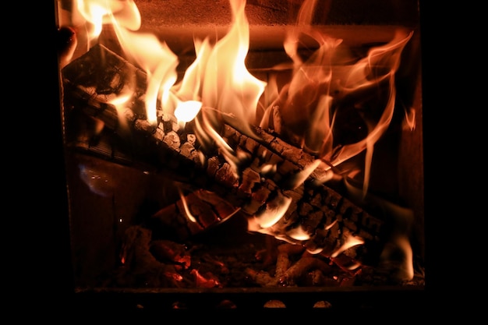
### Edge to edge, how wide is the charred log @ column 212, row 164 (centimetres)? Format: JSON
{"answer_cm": 10.0}

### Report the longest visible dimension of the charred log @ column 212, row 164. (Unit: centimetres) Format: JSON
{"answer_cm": 31.0}

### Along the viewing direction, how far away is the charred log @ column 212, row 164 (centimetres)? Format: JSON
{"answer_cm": 43.8}

